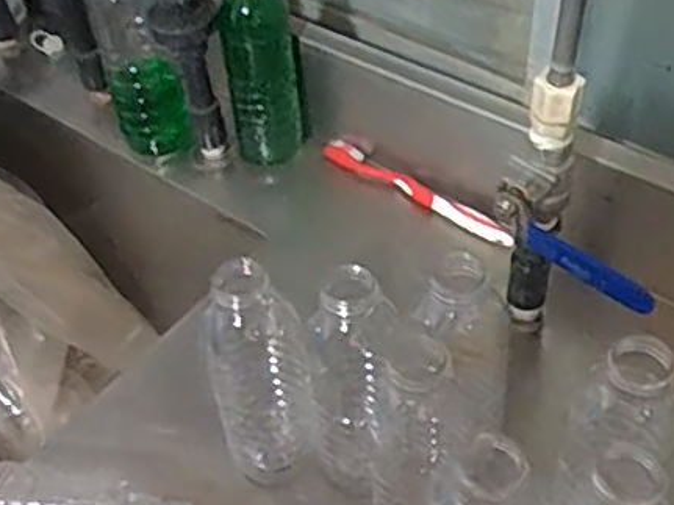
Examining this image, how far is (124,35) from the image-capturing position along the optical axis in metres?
0.765

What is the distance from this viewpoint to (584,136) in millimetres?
628

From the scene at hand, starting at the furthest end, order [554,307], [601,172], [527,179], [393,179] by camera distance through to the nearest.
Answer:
[393,179]
[554,307]
[601,172]
[527,179]

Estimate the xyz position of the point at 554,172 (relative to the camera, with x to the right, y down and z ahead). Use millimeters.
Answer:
(129, -47, 536)

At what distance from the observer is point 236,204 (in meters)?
0.844

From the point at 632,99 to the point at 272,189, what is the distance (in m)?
0.319

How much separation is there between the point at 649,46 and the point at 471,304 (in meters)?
0.293

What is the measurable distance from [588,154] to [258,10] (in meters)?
0.276

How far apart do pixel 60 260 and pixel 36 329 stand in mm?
81

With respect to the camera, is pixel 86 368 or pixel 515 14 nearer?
pixel 515 14

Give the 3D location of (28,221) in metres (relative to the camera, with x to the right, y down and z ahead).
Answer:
(-0.291, -0.030, 0.844)

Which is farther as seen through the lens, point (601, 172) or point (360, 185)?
point (360, 185)

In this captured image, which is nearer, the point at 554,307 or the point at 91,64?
the point at 554,307

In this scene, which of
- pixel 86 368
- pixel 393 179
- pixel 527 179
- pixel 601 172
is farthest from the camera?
pixel 86 368

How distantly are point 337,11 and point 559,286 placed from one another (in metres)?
0.385

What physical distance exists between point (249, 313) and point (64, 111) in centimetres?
63.9

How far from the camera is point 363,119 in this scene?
0.777m

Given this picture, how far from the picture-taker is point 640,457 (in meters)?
0.405

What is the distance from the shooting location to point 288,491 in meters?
0.585

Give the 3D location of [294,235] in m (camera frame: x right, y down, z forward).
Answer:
(-0.039, -0.016, 0.829)

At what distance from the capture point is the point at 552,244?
51.6 cm

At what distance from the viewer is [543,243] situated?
522 millimetres

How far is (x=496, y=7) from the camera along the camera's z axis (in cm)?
77.2
